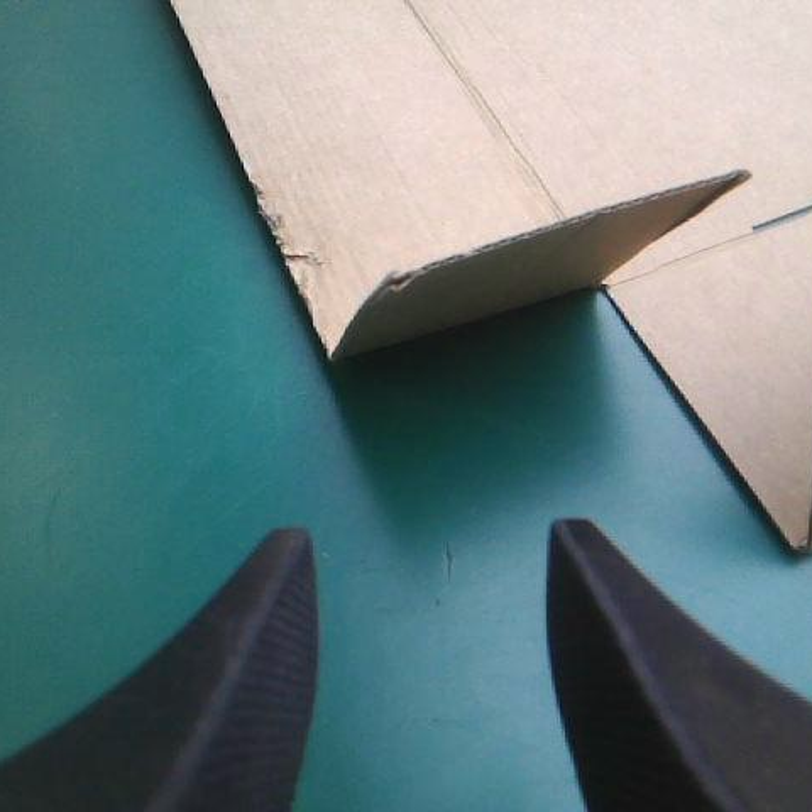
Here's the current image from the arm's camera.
If the right half of the photo were blacked out, could you still see the part of the teal-green cover near x=56, y=339?
Answer:
Yes.
Suppose a robot must pull the teal-green cover near x=56, y=339, not push it, so it lines up with the image centre. Which side of the teal-green cover near x=56, y=339 should the gripper hold, right or left?
Answer:
Right.
